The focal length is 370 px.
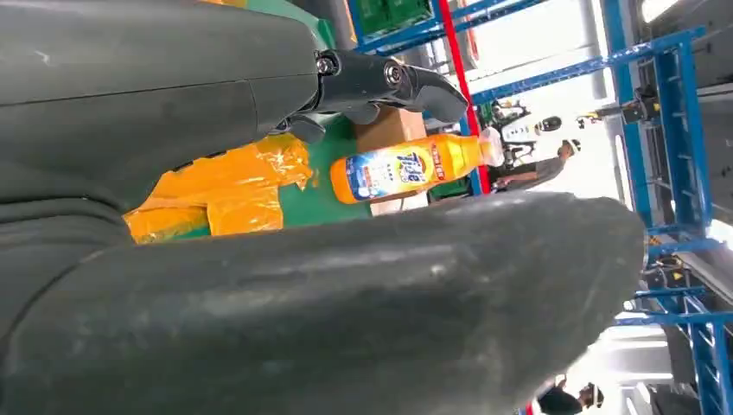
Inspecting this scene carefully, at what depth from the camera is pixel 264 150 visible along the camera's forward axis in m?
0.477

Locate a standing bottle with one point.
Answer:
[406,169]

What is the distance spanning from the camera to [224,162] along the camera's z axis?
0.406m
